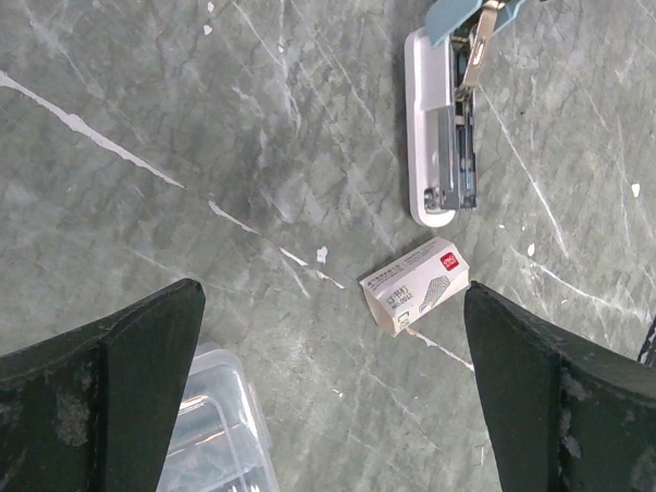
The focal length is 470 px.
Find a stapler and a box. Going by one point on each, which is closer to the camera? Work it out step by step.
Stapler: at (478, 1), depth ≈ 21.0 cm
Box: at (426, 277), depth ≈ 24.7 cm
Depths: 21.0 < 24.7
Closer to the camera: stapler
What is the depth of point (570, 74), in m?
0.309
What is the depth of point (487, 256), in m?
0.288
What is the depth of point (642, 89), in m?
0.337
